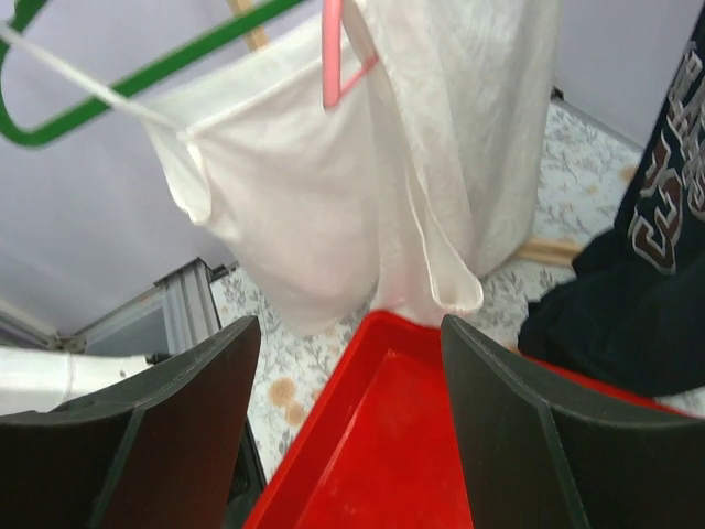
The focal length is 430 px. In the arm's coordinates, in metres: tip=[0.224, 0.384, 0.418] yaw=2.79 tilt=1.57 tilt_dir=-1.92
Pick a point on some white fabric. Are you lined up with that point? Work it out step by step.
White fabric: pixel (464, 71)
Going straight down, the gripper lands at: (459, 525)
Offset right in the picture ≈ 0.074 m
Offset up in the picture ≈ 0.237 m
Picture right, in the arm's axes = (cos(yaw), sin(yaw)) = (cos(2.79), sin(2.79)) = (-0.939, 0.344)
Picture up, in the arm's axes = (-sin(yaw), cos(yaw)) = (-0.344, -0.939)
Move = offset right × picture right + offset up × picture up = 0.074 × (-0.939, 0.344) + 0.237 × (-0.344, -0.939) = (-0.151, -0.197) m
New position = tip + move = (0.224, 0.384) + (-0.151, -0.197) = (0.073, 0.187) m
Distance to move = √((-0.151)² + (-0.197)²) = 0.248 m
Lined up (within 0.02 m)? 0.248 ≥ 0.02, so no
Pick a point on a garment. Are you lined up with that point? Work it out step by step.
Garment: pixel (622, 325)
Going straight down, the gripper lands at: (459, 525)
Offset right in the picture ≈ 0.180 m
Offset up in the picture ≈ 0.131 m
Picture right, in the arm's axes = (cos(yaw), sin(yaw)) = (cos(2.79), sin(2.79)) = (-0.939, 0.344)
Picture up, in the arm's axes = (-sin(yaw), cos(yaw)) = (-0.344, -0.939)
Move = offset right × picture right + offset up × picture up = 0.180 × (-0.939, 0.344) + 0.131 × (-0.344, -0.939) = (-0.214, -0.061) m
New position = tip + move = (0.224, 0.384) + (-0.214, -0.061) = (0.010, 0.323) m
Distance to move = √((-0.214)² + (-0.061)²) = 0.223 m
Lined up (within 0.02 m)? 0.223 ≥ 0.02, so no
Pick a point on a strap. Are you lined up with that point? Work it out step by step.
Strap: pixel (108, 99)
Going straight down, the gripper lands at: (459, 525)
Offset right in the picture ≈ -0.160 m
Offset up in the picture ≈ 0.187 m
Picture right, in the arm's axes = (cos(yaw), sin(yaw)) = (cos(2.79), sin(2.79)) = (-0.939, 0.344)
Picture up, in the arm's axes = (-sin(yaw), cos(yaw)) = (-0.344, -0.939)
Move = offset right × picture right + offset up × picture up = -0.160 × (-0.939, 0.344) + 0.187 × (-0.344, -0.939) = (0.086, -0.231) m
New position = tip + move = (0.224, 0.384) + (0.086, -0.231) = (0.310, 0.153) m
Distance to move = √(0.086² + (-0.231)²) = 0.246 m
Lined up (within 0.02 m)? 0.246 ≥ 0.02, so no
